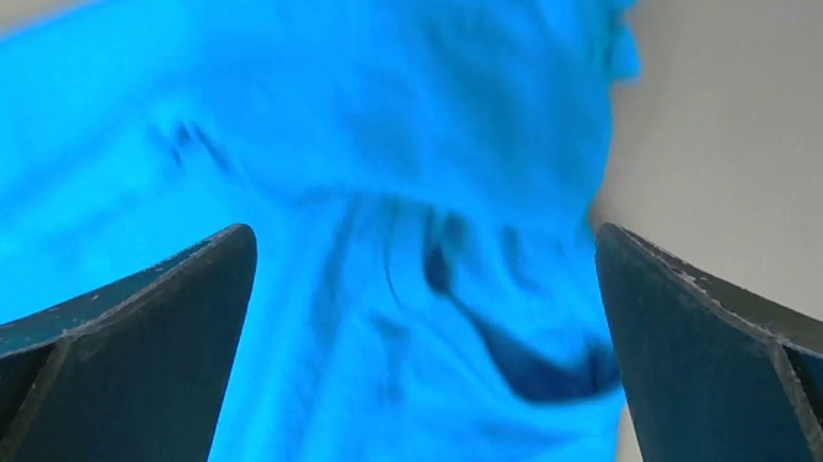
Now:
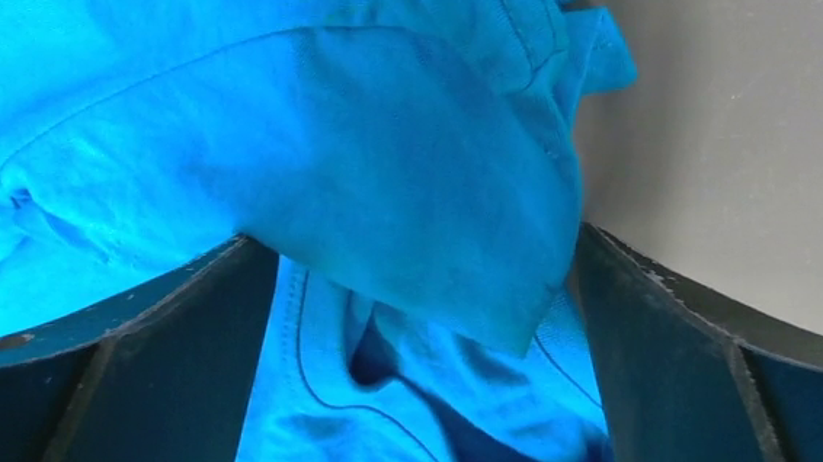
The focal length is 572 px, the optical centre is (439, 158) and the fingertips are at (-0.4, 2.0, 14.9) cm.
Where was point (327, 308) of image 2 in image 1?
[414, 228]
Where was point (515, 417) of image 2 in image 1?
[539, 322]
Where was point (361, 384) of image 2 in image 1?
[433, 287]
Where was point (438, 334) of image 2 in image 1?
[491, 252]
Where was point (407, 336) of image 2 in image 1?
[464, 256]
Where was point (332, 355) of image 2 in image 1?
[413, 262]
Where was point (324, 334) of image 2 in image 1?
[411, 247]
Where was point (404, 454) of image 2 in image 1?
[450, 354]
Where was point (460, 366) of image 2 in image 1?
[503, 279]
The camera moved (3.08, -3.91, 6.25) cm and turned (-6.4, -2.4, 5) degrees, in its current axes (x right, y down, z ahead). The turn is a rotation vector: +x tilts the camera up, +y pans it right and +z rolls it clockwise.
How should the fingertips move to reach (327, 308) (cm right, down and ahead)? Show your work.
Same point in image 1: (414, 228)
Lens distortion: small
Corrected for the turn = (414, 228) rotated by (6.4, 2.4, -5) degrees = (441, 165)
Parallax in y = 165 - 308 = -143 px
Pixels from centre = 165 - 158 = 7 px
Depth = (focal length · move down - pixels from centre · move ahead) / parallax = (572 · (-3.91) - 7 · 6.25) / (-143) = (-2236.52 - 43.75) / (-143) = -2280.27 / (-143) = 15.9 cm
Right of the camera = (x - centre x) · depth / focal length = (327 - 439) · 15.9 / 572 = -3.1 cm
Down from the camera = (y - centre y) · depth / focal length = (308 - 158) · 15.9 / 572 = 4.2 cm
Offset = (right, down, depth) - fingertips = (-3.1, 4.2, 15.9) - (-0.4, 2.0, 14.9) = (-2.7, 2.2, 1.0) cm
Between the fingers? no
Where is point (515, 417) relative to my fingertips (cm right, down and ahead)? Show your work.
Same point in image 1: (539, 322)
Lens distortion: small
Corrected for the turn = (539, 322) rotated by (6.4, 2.4, -5) degrees = (572, 246)
Parallax in y = 246 - 417 = -171 px
Pixels from centre = 246 - 158 = 88 px
Depth = (focal length · move down - pixels from centre · move ahead) / parallax = (572 · (-3.91) - 88 · 6.25) / (-171) = (-2236.52 - 550) / (-171) = -2786.52 / (-171) = 16.3 cm
Right of the camera = (x - centre x) · depth / focal length = (515 - 439) · 16.3 / 572 = 2.2 cm
Down from the camera = (y - centre y) · depth / focal length = (417 - 158) · 16.3 / 572 = 7.4 cm
Offset = (right, down, depth) - fingertips = (2.2, 7.4, 16.3) - (-0.4, 2.0, 14.9) = (2.6, 5.4, 1.4) cm
Between the fingers? no
